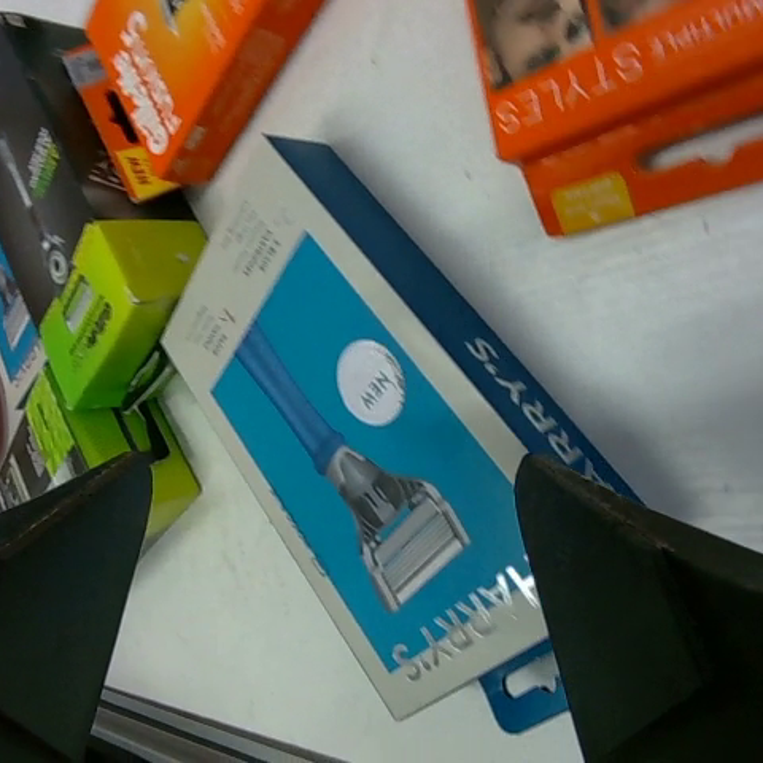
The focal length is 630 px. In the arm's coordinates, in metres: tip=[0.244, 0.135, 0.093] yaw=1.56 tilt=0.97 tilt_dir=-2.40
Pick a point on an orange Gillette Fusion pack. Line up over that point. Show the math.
Orange Gillette Fusion pack: at (194, 64)
Going straight down, the gripper lands at: (459, 411)
Gap right in the picture ≈ -0.141 m
Gap up in the picture ≈ 0.122 m
Picture right, in the arm's axes = (cos(yaw), sin(yaw)) = (cos(1.56), sin(1.56)) = (0.011, 1.000)
Picture up, in the arm's axes = (-sin(yaw), cos(yaw)) = (-1.000, 0.011)
Move = gap right · picture right + gap up · picture up = -0.141 · (0.011, 1.000) + 0.122 · (-1.000, 0.011) = (-0.124, -0.140) m
New position = tip + move = (0.244, 0.135) + (-0.124, -0.140) = (0.120, -0.005) m
Distance to move = √((-0.124)² + (-0.140)²) = 0.187 m
Lined up already (within 0.02 m)? 0.187 ≥ 0.02, so no
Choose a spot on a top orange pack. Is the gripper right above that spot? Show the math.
Top orange pack: at (579, 70)
Going straight down, the gripper lands at: (459, 411)
Gap right in the picture ≈ 0.024 m
Gap up in the picture ≈ 0.094 m
Picture right, in the arm's axes = (cos(yaw), sin(yaw)) = (cos(1.56), sin(1.56)) = (0.011, 1.000)
Picture up, in the arm's axes = (-sin(yaw), cos(yaw)) = (-1.000, 0.011)
Move = gap right · picture right + gap up · picture up = 0.024 · (0.011, 1.000) + 0.094 · (-1.000, 0.011) = (-0.094, 0.025) m
New position = tip + move = (0.244, 0.135) + (-0.094, 0.025) = (0.150, 0.160) m
Distance to move = √((-0.094)² + 0.025²) = 0.097 m
Lined up (within 0.02 m)? 0.097 ≥ 0.02, so no
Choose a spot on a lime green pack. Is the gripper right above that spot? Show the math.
Lime green pack: at (102, 326)
Going straight down, the gripper lands at: (459, 411)
Gap right in the picture ≈ -0.182 m
Gap up in the picture ≈ 0.010 m
Picture right, in the arm's axes = (cos(yaw), sin(yaw)) = (cos(1.56), sin(1.56)) = (0.011, 1.000)
Picture up, in the arm's axes = (-sin(yaw), cos(yaw)) = (-1.000, 0.011)
Move = gap right · picture right + gap up · picture up = -0.182 · (0.011, 1.000) + 0.010 · (-1.000, 0.011) = (-0.012, -0.182) m
New position = tip + move = (0.244, 0.135) + (-0.012, -0.182) = (0.232, -0.047) m
Distance to move = √((-0.012)² + (-0.182)²) = 0.182 m
Lined up (within 0.02 m)? 0.182 ≥ 0.02, so no
